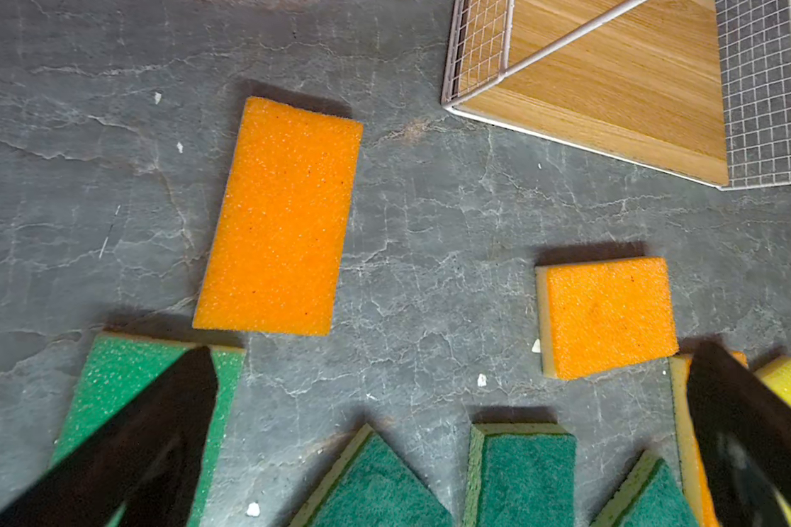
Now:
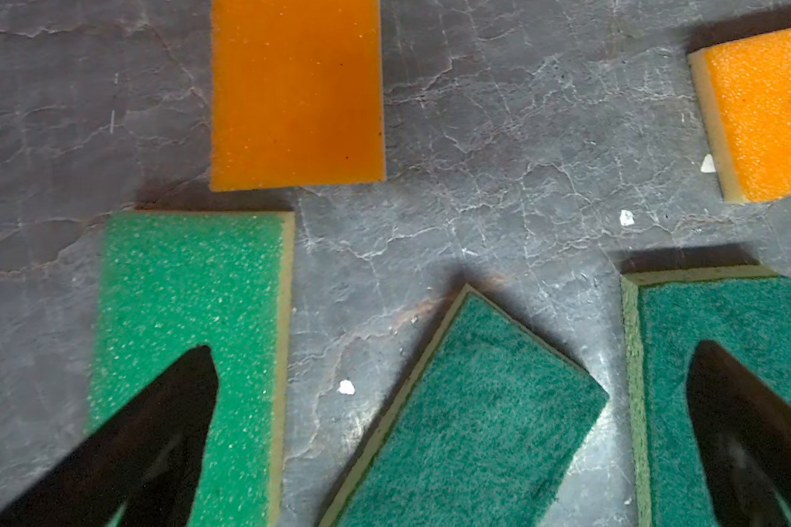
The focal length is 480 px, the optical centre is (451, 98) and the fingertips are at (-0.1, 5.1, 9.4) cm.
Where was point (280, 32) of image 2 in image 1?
[276, 206]
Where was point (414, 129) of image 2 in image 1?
[350, 292]
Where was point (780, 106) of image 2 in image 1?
[583, 315]
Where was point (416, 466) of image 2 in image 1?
out of view
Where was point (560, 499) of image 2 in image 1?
out of view
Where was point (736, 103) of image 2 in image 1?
[559, 308]
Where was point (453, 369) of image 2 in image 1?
[351, 495]
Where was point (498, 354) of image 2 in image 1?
[386, 484]
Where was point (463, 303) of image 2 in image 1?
[367, 440]
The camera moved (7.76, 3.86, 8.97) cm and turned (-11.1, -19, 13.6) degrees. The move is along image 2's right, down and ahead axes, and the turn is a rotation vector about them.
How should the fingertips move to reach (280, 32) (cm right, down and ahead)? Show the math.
In image 1: (276, 206)
Lens distortion: small
Corrected for the turn = (276, 206) rotated by (11.1, 19, -13.6) degrees = (461, 125)
Disparity in x = 461 - 280 = 181 px
Pixels from centre = 461 - 451 = 10 px
Depth = (focal length * move right - pixels from centre * move ahead) / disparity = (480 * 7.76 - 10 * 8.97) / 181 = (3724.8 - 89.7) / 181 = 3635.1 / 181 = 20.1 cm
Right of the camera ~ -7.2 cm
Down from the camera ~ -2.6 cm
Offset = (right, down, depth) - fingertips = (-7.2, -2.6, 20.1) - (-0.1, 5.1, 9.4) = (-7.1, -7.7, 10.7) cm
Is that point where the fingertips would close? no
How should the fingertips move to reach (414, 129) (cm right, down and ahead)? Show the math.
In image 1: (350, 292)
Lens distortion: small
Corrected for the turn = (350, 292) rotated by (11.1, 19, -13.6) degrees = (546, 189)
Disparity in x = 546 - 414 = 132 px
Pixels from centre = 546 - 451 = 95 px
Depth = (focal length * move right - pixels from centre * move ahead) / disparity = (480 * 7.76 - 95 * 8.97) / 132 = (3724.8 - 852.15) / 132 = 2872.65 / 132 = 21.8 cm
Right of the camera = (x - centre x) * depth / focal length = (414 - 451) * 21.8 / 480 = -1.7 cm
Down from the camera = (y - centre y) * depth / focal length = (129 - 98) * 21.8 / 480 = 1.4 cm
Offset = (right, down, depth) - fingertips = (-1.7, 1.4, 21.8) - (-0.1, 5.1, 9.4) = (-1.6, -3.7, 12.4) cm
Is that point where the fingertips would close? no
